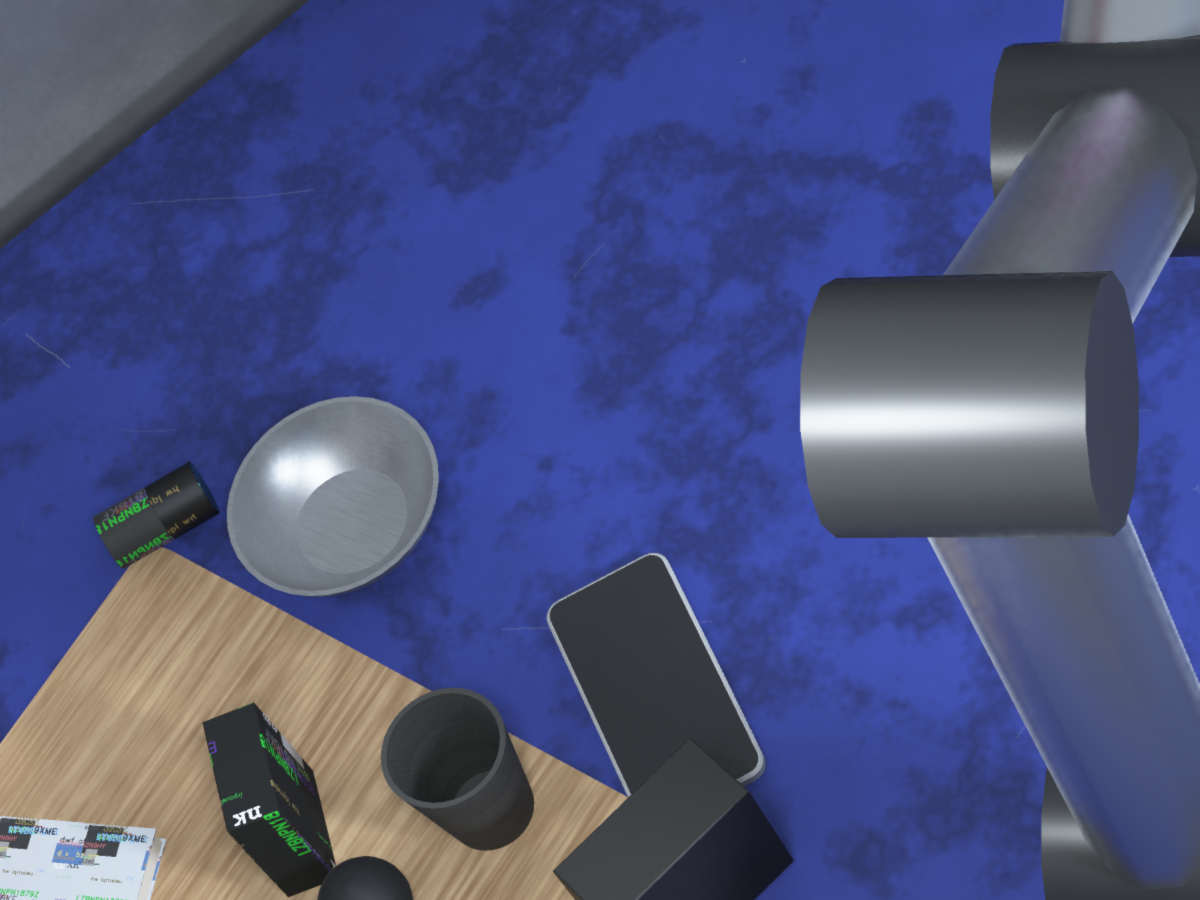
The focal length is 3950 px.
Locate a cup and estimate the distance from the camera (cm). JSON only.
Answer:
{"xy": [459, 768], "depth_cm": 202.3}

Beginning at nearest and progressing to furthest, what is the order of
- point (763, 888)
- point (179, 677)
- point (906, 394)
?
point (906, 394)
point (763, 888)
point (179, 677)

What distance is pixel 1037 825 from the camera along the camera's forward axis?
1931mm

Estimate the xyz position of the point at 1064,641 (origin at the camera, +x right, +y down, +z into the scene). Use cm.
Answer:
(17.4, 7.2, 147.6)

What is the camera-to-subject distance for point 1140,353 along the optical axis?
2.04 meters

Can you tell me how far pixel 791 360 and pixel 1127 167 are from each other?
57.9 centimetres

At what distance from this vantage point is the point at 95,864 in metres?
2.06

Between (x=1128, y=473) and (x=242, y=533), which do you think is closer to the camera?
(x=1128, y=473)

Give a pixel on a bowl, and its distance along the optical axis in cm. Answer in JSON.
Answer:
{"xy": [333, 497], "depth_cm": 214.4}

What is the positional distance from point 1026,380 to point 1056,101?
315 millimetres

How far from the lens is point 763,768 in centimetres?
198.5

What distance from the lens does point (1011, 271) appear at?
55.64 inches

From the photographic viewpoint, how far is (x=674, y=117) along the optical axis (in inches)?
86.78

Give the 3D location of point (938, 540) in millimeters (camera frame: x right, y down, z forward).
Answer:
(122, 33, 1426)

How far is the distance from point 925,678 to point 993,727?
4.6cm

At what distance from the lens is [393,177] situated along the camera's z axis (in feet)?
7.36

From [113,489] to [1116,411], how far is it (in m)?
0.93

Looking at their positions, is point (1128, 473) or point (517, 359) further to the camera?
point (517, 359)

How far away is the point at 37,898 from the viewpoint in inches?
81.18
